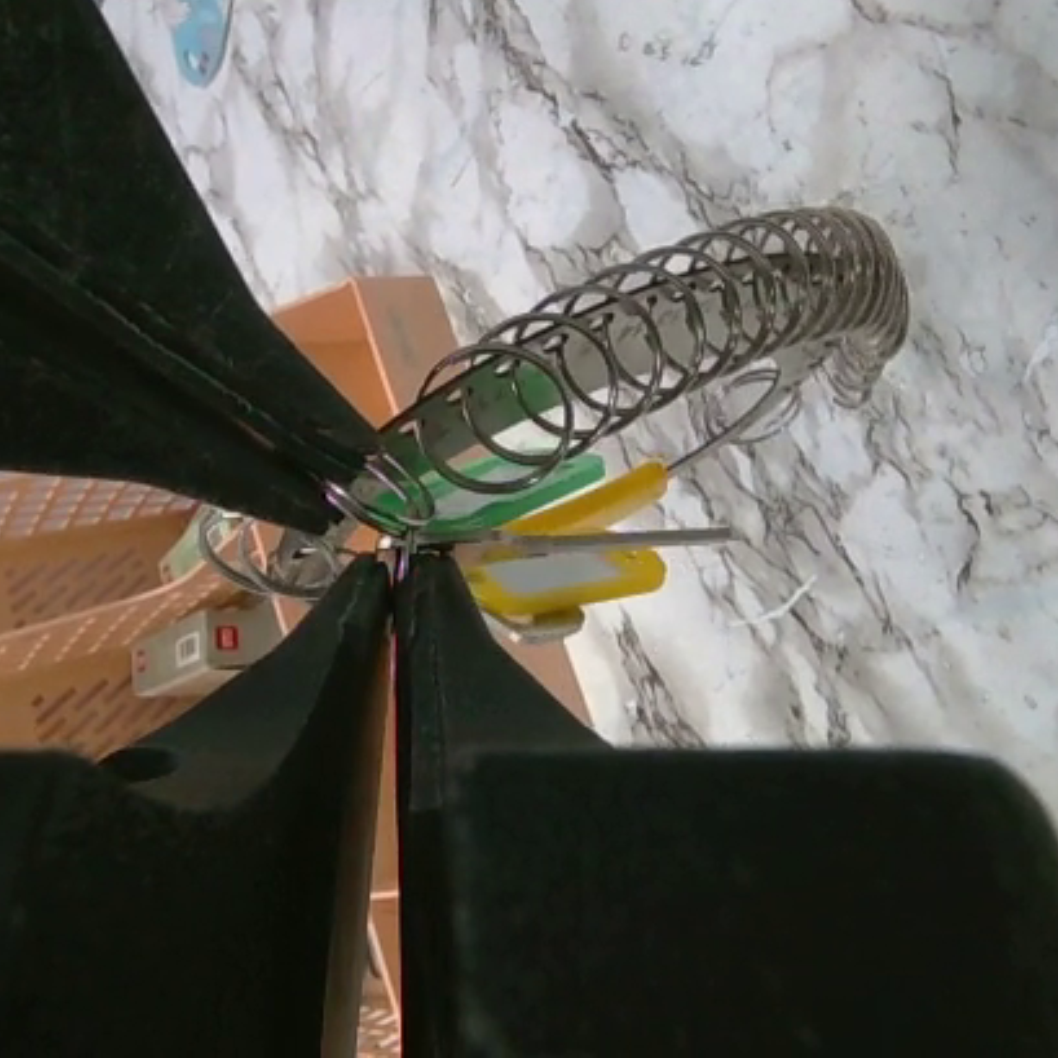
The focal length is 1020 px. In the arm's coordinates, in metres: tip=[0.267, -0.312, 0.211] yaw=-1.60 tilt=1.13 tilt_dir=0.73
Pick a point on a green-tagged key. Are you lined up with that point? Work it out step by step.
Green-tagged key: at (466, 513)
Spot straight below the gripper: (1035, 452)
Gap right in the image ~ 0.004 m
Gap up in the image ~ 0.008 m, ignoring height (the point only appears below the landing spot because of the viewpoint)
Image right, in the arm's axes = (cos(yaw), sin(yaw)) = (cos(-1.60), sin(-1.60)) = (-0.029, -1.000)
Image up, in the arm's axes = (-sin(yaw), cos(yaw)) = (1.000, -0.029)
Move = gap right * image right + gap up * image up = 0.004 * (-0.029, -1.000) + 0.008 * (1.000, -0.029) = (0.008, -0.004) m
New position = tip + move = (0.267, -0.312) + (0.008, -0.004) = (0.275, -0.316) m
Length of the move = sqrt(0.008**2 + (-0.004)**2) = 0.009 m
Lined up (within 0.02 m)? 0.009 < 0.02, so yes
